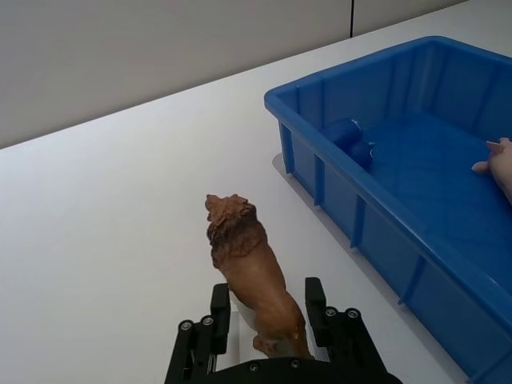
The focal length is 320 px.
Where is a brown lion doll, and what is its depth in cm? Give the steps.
Location: (242, 254)
Edge pixels: (217, 196), (281, 344)
Size in pixels = sqrt((281 - 217)^2 + (344 - 196)^2) = 161 px
Real size ≈ 8.0 cm
Distance from the camera = focal length * real size / size in pixels = 320 * 8.0 / 161 = 15.9 cm
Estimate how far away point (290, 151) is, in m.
0.259
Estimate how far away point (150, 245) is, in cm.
24.1
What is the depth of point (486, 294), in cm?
11.0
